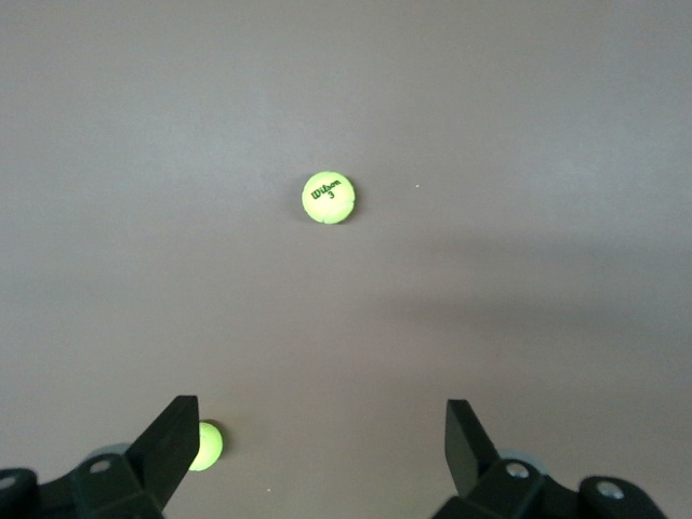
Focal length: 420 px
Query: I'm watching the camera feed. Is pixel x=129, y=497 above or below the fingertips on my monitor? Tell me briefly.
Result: Pixel x=129, y=497 appears below the fingertips in the photo.
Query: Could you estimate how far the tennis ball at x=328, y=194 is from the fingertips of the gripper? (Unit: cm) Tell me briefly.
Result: 39.4 cm from the fingertips.
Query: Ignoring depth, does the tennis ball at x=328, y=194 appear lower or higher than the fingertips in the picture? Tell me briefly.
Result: The tennis ball at x=328, y=194 is higher in the picture.
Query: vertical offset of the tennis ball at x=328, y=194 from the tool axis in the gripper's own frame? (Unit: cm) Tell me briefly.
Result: Move 11.8 cm up.
